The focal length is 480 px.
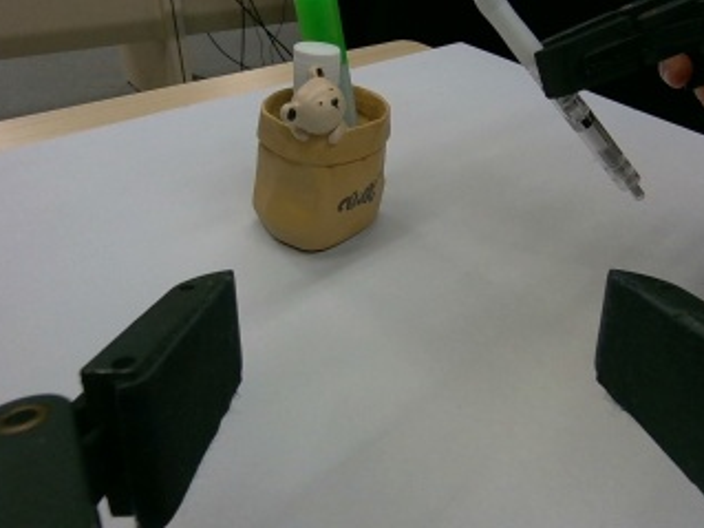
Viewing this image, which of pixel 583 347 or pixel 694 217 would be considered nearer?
pixel 583 347

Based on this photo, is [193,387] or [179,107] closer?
[193,387]

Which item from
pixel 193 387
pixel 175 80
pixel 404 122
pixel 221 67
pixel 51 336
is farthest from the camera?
pixel 221 67

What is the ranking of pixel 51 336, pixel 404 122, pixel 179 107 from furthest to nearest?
1. pixel 179 107
2. pixel 404 122
3. pixel 51 336

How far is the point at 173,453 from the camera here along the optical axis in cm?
7.3

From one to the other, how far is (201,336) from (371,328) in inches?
7.07

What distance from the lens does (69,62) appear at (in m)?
2.262

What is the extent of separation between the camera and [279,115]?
285 mm

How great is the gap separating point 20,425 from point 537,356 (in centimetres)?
23.4

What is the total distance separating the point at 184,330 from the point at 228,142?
1.142 ft

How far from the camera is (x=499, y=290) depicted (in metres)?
0.283

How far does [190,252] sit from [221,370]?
8.58 inches

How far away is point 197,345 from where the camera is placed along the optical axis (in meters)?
0.080

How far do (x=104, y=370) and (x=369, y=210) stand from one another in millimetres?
247

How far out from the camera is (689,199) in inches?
14.93

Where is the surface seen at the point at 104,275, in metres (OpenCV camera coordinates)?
(-0.137, 0.006, 0.274)

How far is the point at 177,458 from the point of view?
74mm

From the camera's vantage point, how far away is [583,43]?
0.205 metres

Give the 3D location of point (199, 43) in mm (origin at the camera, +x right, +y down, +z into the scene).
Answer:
(-606, -883, 1947)

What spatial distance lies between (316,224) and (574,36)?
0.531 feet

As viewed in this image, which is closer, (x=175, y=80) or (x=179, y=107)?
(x=179, y=107)

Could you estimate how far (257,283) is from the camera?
0.276 m

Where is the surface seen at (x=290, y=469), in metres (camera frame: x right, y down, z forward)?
(-0.025, 0.084, 0.196)
